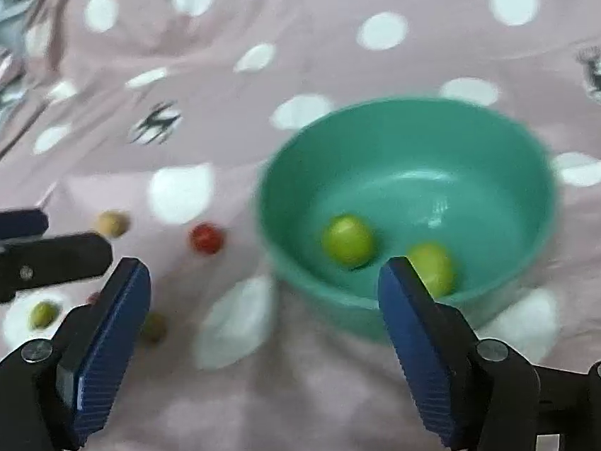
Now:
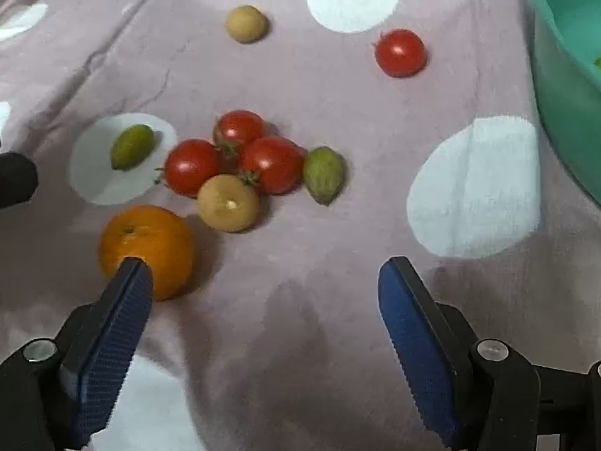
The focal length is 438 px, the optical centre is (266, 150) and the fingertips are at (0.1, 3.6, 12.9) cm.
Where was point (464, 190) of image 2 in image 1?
[226, 329]
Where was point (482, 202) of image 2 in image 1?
[234, 336]
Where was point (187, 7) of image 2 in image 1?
[73, 210]
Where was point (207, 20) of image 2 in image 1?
[85, 222]
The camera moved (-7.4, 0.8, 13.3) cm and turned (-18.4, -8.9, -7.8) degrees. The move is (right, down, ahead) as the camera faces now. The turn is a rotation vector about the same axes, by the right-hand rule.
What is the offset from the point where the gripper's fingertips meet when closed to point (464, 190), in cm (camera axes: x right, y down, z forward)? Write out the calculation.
Match in image 1: (226, 329)
Lens distortion: too large to triangulate
Depth by eye ≈ 16.6 cm
Right of the camera ≈ 8.1 cm
Down from the camera ≈ 1.6 cm
Offset = (right, down, depth) - fingertips = (8.1, 1.6, 16.6) - (0.1, 3.6, 12.9) = (8.0, -2.0, 3.7) cm
Would closing now pinch that exact spot? no
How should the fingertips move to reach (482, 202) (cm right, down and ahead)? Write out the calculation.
Match in image 1: (234, 336)
Lens distortion: too large to triangulate
Depth by eye ≈ 15.7 cm
Right of the camera ≈ 8.5 cm
Down from the camera ≈ 2.0 cm
Offset = (right, down, depth) - fingertips = (8.5, 2.0, 15.7) - (0.1, 3.6, 12.9) = (8.4, -1.6, 2.8) cm
Would closing now pinch that exact spot? no
